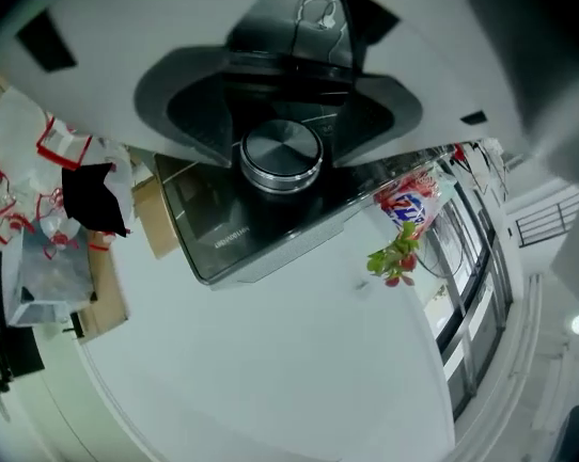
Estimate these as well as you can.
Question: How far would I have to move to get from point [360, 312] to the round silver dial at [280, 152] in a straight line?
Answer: roughly 103.7 cm

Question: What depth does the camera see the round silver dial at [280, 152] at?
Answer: Estimated at 11.6 cm.

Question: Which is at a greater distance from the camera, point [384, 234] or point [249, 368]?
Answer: Point [249, 368] is the farther one.

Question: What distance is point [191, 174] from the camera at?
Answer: That's 12.3 cm.

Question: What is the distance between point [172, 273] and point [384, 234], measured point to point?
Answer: roughly 99.3 cm

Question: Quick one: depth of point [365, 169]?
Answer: About 14.5 cm from the camera.

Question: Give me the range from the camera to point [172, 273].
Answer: Somewhere near 76.5 cm.

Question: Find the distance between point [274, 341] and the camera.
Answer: About 75.2 cm.

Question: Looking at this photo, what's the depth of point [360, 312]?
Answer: Roughly 87.4 cm from the viewpoint.

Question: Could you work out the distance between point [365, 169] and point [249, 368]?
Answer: 100.5 cm or so.

